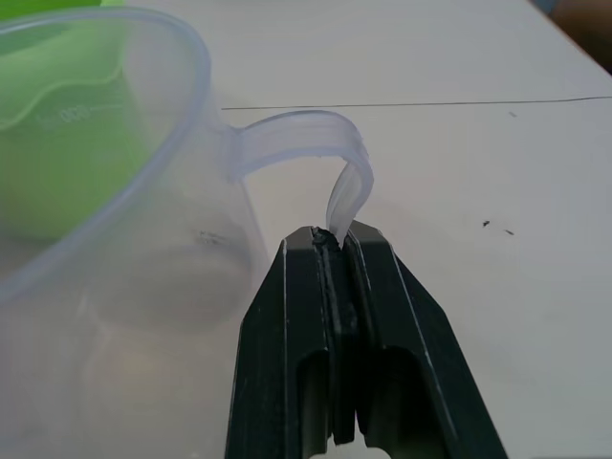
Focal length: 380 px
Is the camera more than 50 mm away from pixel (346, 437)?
yes

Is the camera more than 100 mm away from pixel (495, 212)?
yes

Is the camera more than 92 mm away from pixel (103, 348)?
yes

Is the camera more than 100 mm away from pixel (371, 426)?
no

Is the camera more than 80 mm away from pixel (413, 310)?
no

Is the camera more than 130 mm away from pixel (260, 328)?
no

